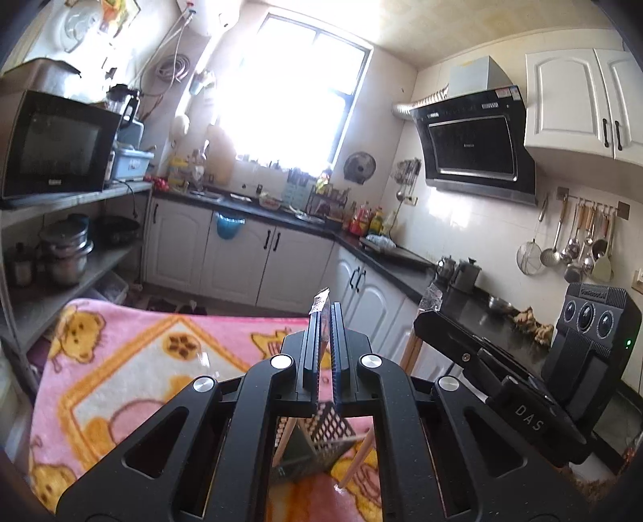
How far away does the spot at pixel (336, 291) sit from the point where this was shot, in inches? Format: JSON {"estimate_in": 59.3}
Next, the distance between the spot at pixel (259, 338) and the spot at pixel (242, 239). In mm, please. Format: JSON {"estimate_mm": 995}
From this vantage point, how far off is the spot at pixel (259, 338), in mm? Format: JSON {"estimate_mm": 598}
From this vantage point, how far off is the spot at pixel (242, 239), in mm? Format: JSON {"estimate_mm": 1484}
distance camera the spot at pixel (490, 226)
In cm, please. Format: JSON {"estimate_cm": 114.4}
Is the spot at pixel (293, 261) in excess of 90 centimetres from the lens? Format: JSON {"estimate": true}
